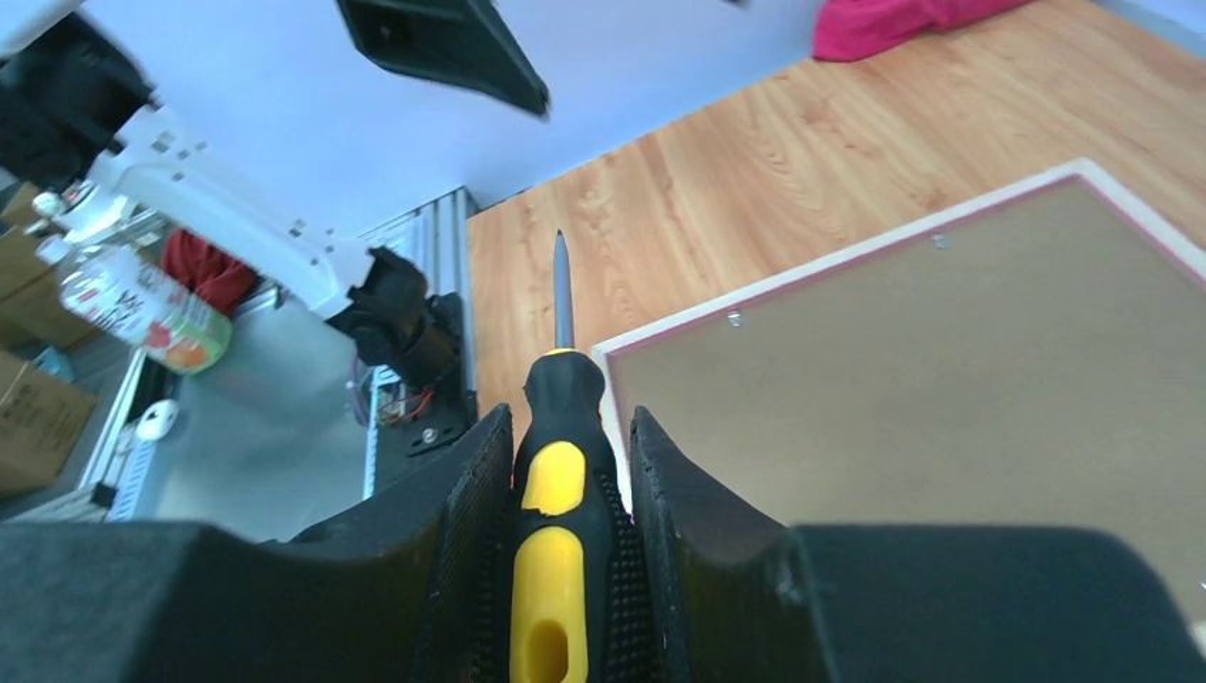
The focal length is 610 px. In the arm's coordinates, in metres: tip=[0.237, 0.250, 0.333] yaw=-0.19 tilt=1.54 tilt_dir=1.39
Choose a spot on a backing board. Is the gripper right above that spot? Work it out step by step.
Backing board: pixel (947, 377)
Where the gripper would land: (572, 418)
Gap right in the image ~ 0.164 m
Gap up in the image ~ 0.171 m
Image right, in the arm's axes = (cos(yaw), sin(yaw)) = (cos(-0.19), sin(-0.19)) = (0.982, -0.189)
Image up, in the arm's axes = (-sin(yaw), cos(yaw)) = (0.189, 0.982)
Move = gap right * image right + gap up * image up = 0.164 * (0.982, -0.189) + 0.171 * (0.189, 0.982) = (0.193, 0.137) m
Target = tip + move = (0.237, 0.250) + (0.193, 0.137) = (0.430, 0.387) m
Length of the move = sqrt(0.193**2 + 0.137**2) = 0.237 m
Lined up (within 0.02 m)? 0.237 >= 0.02, so no
